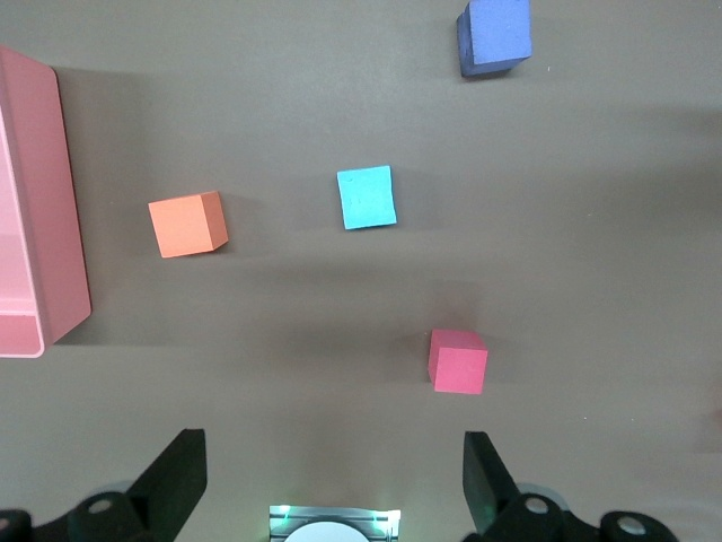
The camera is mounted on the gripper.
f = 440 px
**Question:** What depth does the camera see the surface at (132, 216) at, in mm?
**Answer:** 532 mm.

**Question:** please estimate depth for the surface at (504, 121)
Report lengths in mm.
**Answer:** 505 mm.

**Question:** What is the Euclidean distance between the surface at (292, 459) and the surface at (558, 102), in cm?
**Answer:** 58 cm.

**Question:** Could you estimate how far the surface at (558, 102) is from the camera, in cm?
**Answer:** 50 cm.

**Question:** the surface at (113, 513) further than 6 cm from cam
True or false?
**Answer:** True.

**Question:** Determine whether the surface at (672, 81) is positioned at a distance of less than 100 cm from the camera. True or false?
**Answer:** True.

